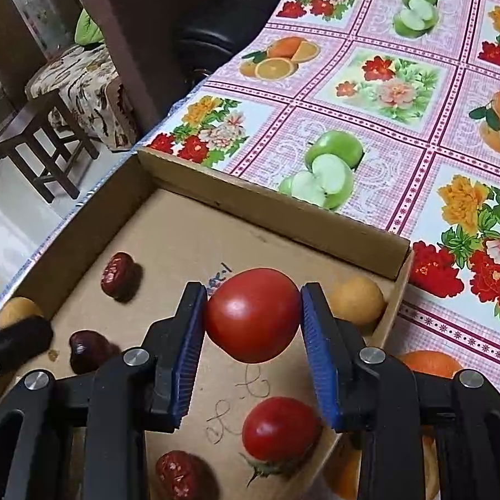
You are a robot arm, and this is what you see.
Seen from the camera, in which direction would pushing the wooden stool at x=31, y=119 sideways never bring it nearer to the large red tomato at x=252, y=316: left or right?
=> Left
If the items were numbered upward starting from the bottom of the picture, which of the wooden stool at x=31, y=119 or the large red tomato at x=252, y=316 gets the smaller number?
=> The large red tomato
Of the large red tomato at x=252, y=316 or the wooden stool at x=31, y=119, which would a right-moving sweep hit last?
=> The large red tomato
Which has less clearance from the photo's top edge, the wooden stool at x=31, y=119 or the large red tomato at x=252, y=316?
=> The wooden stool
